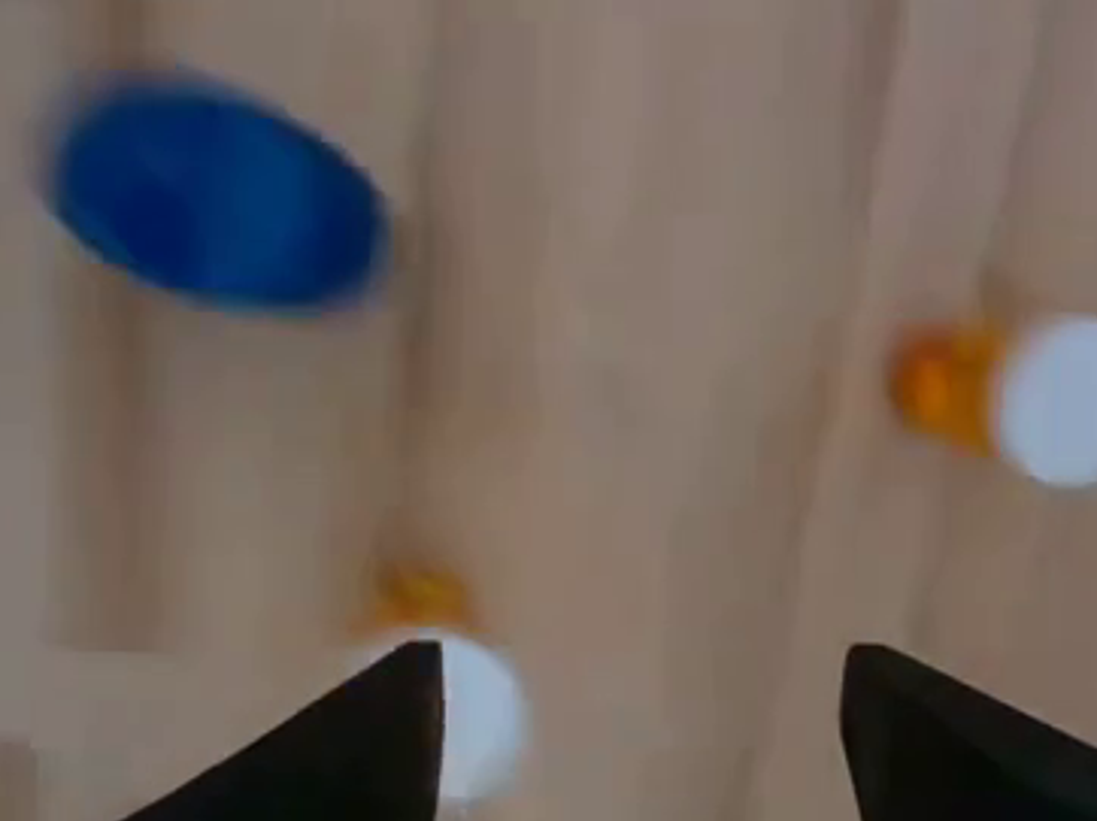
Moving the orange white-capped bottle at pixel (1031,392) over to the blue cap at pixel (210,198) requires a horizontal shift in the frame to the left.
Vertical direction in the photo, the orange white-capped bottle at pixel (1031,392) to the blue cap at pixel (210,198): up.
